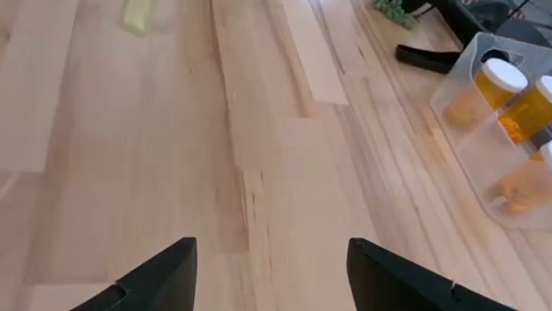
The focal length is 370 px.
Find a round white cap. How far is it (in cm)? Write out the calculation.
Pixel: (501, 72)
Endpoints: (486, 61), (523, 89)
Span in pixels = √((523 − 486)² + (89 − 61)²) = 46 px
Actual span ≈ 4.5 cm
Depth = focal length × actual span / span in pixels = 370 × 4.5 / 46 = 36.2 cm
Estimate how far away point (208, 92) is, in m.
0.335
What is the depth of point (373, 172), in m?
0.336
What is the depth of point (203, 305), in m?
0.228
